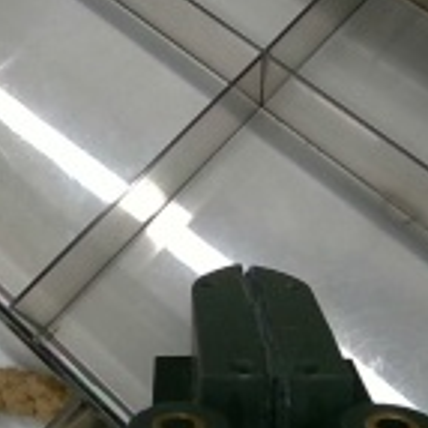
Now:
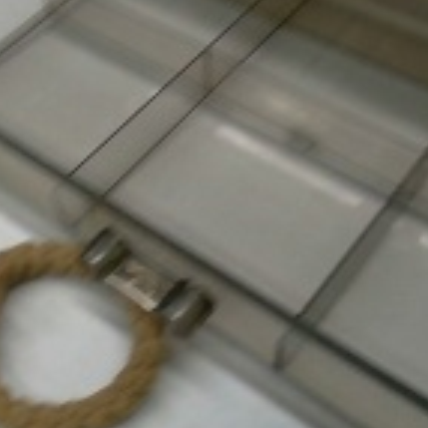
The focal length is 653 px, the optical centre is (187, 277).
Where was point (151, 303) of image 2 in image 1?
out of view
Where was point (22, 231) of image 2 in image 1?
out of view
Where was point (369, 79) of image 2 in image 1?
out of view
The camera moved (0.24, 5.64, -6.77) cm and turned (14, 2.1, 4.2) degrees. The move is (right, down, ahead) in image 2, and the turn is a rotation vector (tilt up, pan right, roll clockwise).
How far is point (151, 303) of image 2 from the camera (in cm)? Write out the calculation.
In image 1: out of view, so can't triangulate
Depth by eye ≈ 15.4 cm
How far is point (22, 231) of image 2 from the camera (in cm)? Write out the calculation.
In image 1: out of view, so can't triangulate
Depth by eye ≈ 18.7 cm
